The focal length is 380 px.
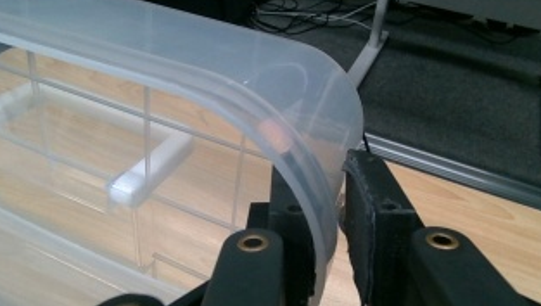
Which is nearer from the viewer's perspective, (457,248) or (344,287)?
(457,248)

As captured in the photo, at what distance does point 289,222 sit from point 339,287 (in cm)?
27.1

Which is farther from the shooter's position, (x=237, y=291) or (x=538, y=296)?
(x=538, y=296)

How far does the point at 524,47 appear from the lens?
1.647 meters

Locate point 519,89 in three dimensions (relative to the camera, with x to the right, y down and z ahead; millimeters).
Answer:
(1015, -261, 1459)

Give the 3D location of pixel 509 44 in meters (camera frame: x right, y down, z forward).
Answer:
(1.106, -0.506, 1.662)

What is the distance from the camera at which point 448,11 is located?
5.712 ft

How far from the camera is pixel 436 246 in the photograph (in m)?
0.067

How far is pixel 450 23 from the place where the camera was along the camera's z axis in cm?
178.1

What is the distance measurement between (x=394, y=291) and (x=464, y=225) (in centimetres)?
33.1

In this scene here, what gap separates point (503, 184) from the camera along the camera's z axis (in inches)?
45.56

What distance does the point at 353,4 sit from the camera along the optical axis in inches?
74.33

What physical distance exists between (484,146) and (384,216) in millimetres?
1398

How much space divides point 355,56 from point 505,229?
1.363m

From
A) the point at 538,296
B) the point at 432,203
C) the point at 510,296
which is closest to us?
the point at 510,296

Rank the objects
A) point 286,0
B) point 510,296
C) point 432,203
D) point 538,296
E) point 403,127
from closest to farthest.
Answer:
point 510,296
point 538,296
point 432,203
point 403,127
point 286,0

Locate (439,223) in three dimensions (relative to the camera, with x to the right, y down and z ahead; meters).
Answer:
(0.169, 0.071, 0.362)

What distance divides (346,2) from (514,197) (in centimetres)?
126.5

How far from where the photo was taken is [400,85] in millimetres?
1479

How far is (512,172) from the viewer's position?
3.918 feet

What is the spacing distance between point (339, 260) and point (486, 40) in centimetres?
175.9

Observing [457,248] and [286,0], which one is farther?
[286,0]

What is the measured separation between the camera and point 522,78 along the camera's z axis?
1502mm
